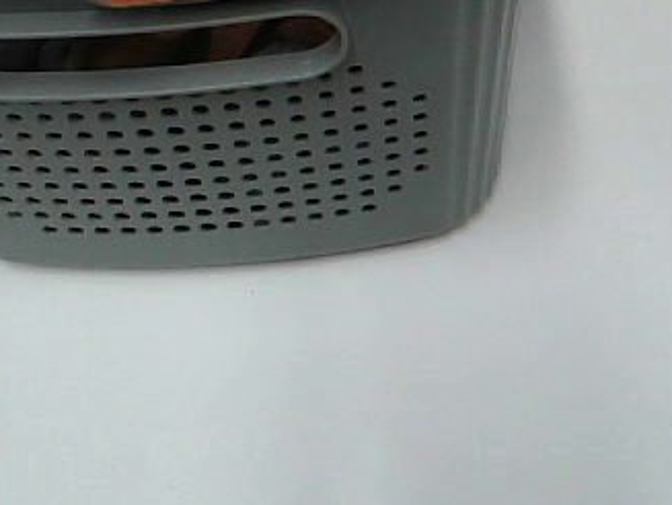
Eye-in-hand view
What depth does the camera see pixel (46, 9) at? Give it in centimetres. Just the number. 27.9
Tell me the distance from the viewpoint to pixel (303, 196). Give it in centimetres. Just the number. 37.3
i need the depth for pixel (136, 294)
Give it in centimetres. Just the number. 41.6
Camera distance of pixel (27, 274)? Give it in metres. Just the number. 0.426
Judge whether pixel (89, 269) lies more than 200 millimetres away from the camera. Yes.
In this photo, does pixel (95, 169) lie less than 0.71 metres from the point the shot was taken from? Yes.
